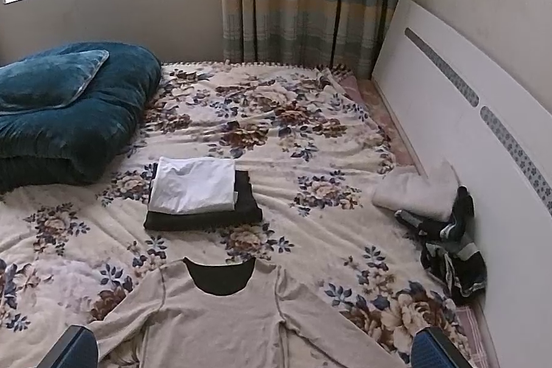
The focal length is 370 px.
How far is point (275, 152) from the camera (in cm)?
131.3
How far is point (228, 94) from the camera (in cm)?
162.2
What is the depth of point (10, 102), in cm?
118.3
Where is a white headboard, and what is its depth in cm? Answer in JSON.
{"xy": [549, 250], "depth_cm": 65.2}
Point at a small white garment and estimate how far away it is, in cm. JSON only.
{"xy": [198, 185], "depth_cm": 111.4}
